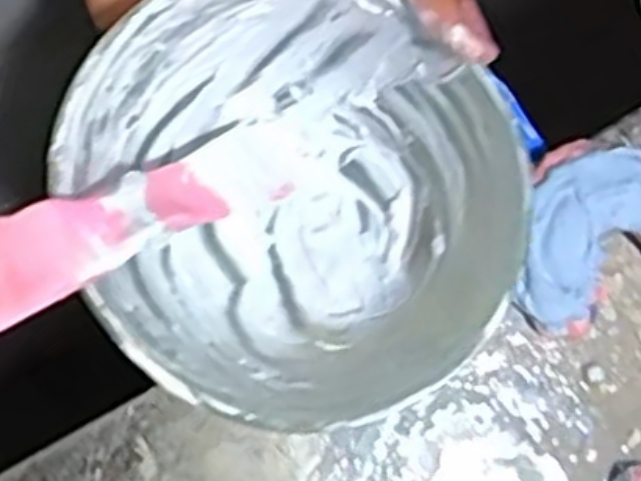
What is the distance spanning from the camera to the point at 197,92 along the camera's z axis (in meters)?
0.330

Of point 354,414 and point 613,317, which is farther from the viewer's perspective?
point 613,317

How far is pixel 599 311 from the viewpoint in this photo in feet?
1.313

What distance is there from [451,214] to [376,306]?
1.63 inches

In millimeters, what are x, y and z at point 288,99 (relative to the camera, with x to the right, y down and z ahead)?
(-11, -49, 348)

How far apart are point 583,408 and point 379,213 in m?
0.121

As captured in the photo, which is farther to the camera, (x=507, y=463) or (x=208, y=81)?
(x=507, y=463)

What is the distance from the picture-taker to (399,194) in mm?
351

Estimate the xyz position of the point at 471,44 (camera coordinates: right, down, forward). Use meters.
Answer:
(0.041, -0.053, 0.270)

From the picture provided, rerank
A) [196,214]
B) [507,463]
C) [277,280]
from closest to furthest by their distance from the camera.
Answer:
1. [196,214]
2. [277,280]
3. [507,463]

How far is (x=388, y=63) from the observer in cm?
31.6

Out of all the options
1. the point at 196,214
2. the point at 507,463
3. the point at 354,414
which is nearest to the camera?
the point at 354,414

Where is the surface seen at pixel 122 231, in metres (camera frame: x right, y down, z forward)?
(-0.054, -0.002, 0.278)

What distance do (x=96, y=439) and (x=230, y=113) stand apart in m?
0.144

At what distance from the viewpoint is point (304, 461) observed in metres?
0.404

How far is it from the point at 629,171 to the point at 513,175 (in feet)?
0.388

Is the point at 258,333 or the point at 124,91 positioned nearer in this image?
the point at 124,91

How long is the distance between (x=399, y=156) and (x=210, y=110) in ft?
0.218

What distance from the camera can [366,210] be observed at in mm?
359

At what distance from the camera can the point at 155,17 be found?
0.965 ft

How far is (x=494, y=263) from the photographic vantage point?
0.956ft

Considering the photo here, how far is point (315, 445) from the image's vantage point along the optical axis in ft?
1.326

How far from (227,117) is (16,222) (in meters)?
0.107
